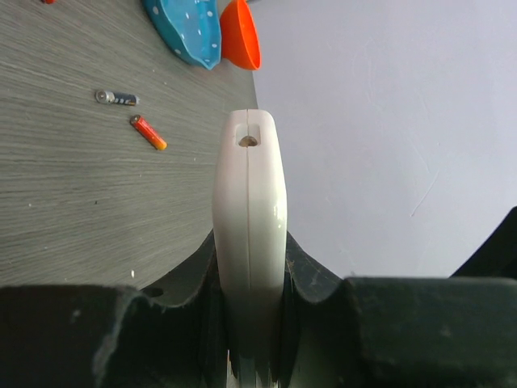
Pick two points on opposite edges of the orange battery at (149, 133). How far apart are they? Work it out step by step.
True size ≈ 4.1 cm
Edges: (132, 116), (164, 148)
Apparent size = √((164 − 132)² + (148 − 116)²) = 45 px
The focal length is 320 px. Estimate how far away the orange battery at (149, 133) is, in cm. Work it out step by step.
Distance from the camera = focal length × true size / apparent size = 320 × 4.1 / 45 = 29.2 cm
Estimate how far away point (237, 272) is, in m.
0.076
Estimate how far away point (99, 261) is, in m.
0.217
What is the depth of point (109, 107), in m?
0.249
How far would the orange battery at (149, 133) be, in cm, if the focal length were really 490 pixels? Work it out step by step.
Distance from the camera = focal length × true size / apparent size = 490 × 4.1 / 45 = 44.6 cm
